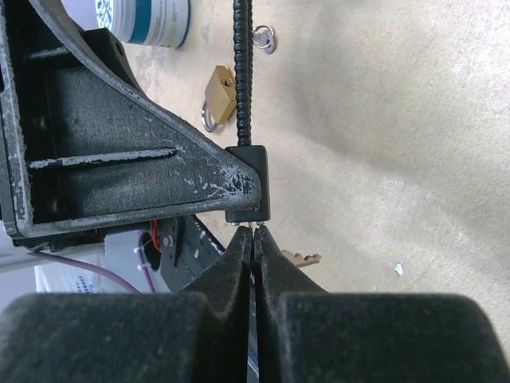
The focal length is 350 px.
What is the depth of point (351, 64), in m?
0.188
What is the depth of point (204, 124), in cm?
31.9
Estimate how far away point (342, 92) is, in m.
0.196
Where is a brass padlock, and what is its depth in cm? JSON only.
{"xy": [221, 89], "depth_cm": 27.6}
